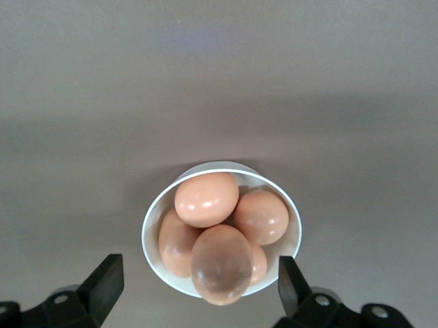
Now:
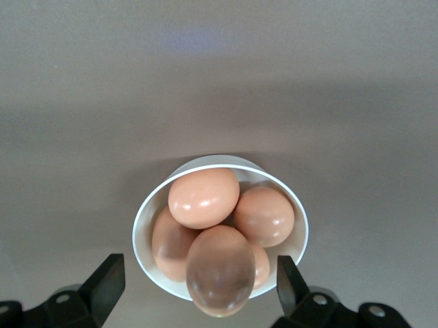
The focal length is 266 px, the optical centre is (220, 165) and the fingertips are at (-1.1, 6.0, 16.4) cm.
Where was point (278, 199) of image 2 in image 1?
[274, 201]
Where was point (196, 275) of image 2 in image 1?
[199, 268]
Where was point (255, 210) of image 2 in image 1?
[253, 211]
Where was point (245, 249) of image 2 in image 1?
[243, 246]
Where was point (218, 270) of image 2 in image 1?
[219, 263]
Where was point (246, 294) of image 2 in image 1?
[245, 286]
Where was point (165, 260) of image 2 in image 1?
[171, 257]
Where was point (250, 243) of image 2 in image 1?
[248, 241]
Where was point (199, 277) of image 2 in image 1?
[202, 270]
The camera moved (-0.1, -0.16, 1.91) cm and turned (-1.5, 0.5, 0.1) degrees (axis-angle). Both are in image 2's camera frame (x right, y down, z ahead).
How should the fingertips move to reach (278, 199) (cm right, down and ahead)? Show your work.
Match in image 1: (274, 201)
Lens distortion: small
Without the rotation = (274, 201) rotated by (1.5, -0.5, -0.1) degrees = (271, 194)
Disparity in x = 271 - 278 = -7 px, too small to triangulate
Depth ≈ 18.1 cm
Right of the camera = (x - centre x) * depth / focal length = (278 - 220) * 18.1 / 266 = 3.9 cm
Down from the camera = (y - centre y) * depth / focal length = (199 - 165) * 18.1 / 266 = 2.3 cm
Offset = (right, down, depth) - fingertips = (3.9, 2.3, 18.1) - (-1.1, 6.0, 16.4) = (5.0, -3.7, 1.7) cm
Between the fingers? no
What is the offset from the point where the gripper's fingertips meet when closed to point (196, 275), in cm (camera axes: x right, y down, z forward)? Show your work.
Match in image 1: (199, 268)
Lens distortion: small
Without the rotation = (199, 268) rotated by (1.5, -0.5, -0.1) degrees = (197, 260)
Disparity in y = 260 - 275 = -15 px
Pixels from centre = 260 - 165 = 95 px
Depth = (focal length * move down - pixels from centre * move ahead) / disparity = (266 * (-0.16) - 95 * 1.91) / (-15) = (-42.56 - 181.45) / (-15) = -224.01 / (-15) = 14.9 cm
Right of the camera = (x - centre x) * depth / focal length = (196 - 220) * 14.9 / 266 = -1.3 cm
Down from the camera = (y - centre y) * depth / focal length = (275 - 165) * 14.9 / 266 = 6.2 cm
Offset = (right, down, depth) - fingertips = (-1.3, 6.2, 14.9) - (-1.1, 6.0, 16.4) = (-0.2, 0.2, -1.5) cm
Between the fingers? yes
